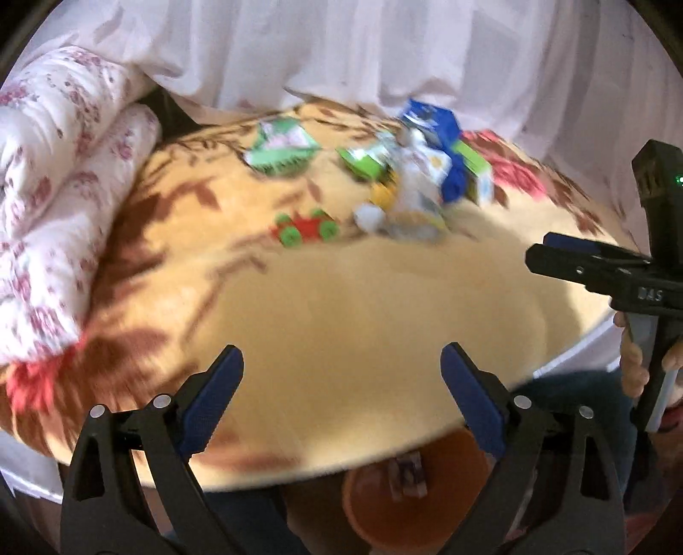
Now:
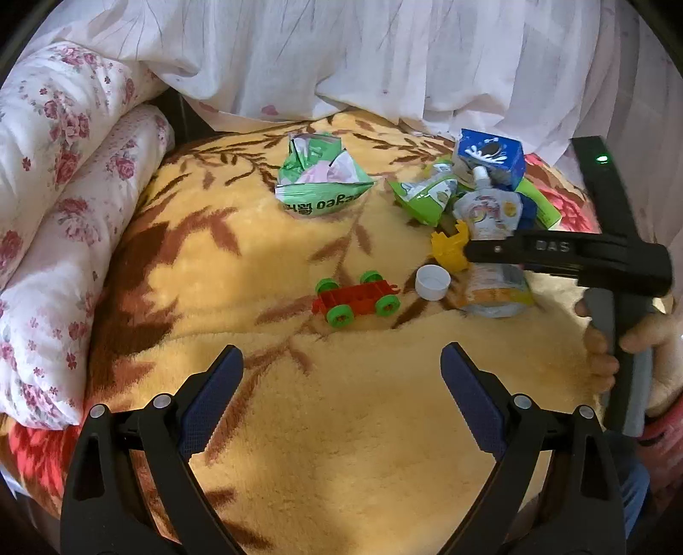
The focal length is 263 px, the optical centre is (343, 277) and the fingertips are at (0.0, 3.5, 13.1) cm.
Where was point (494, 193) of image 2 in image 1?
[424, 149]
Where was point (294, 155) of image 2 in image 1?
[262, 135]
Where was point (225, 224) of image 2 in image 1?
[207, 188]
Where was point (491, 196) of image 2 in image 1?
[420, 151]
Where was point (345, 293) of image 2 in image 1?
[296, 223]
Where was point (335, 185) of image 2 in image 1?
[290, 150]
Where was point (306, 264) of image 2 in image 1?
[269, 211]
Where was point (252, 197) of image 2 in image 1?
[229, 168]
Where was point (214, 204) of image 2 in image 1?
[198, 175]
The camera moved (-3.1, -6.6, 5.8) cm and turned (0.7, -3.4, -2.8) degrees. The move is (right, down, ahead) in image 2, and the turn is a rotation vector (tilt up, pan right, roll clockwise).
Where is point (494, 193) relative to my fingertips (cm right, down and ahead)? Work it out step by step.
Match in image 1: (424, 149)
Lens distortion: too large to triangulate
Depth ~ 23.0 cm
Right of the camera ~ 15.7 cm
Down from the camera ~ -8.8 cm
From the fingertips = (right, down, depth) - fingertips = (15.7, -8.8, 23.0) - (0.0, 3.5, 13.1) = (15.7, -12.3, 9.9) cm
Between the fingers? no
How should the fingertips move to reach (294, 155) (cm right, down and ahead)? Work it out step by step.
Match in image 1: (262, 135)
Lens distortion: too large to triangulate
Depth ~ 30.7 cm
Right of the camera ~ -6.3 cm
Down from the camera ~ -15.7 cm
From the fingertips = (right, down, depth) - fingertips = (-6.3, -15.7, 30.7) - (0.0, 3.5, 13.1) = (-6.3, -19.2, 17.6) cm
Between the fingers? no
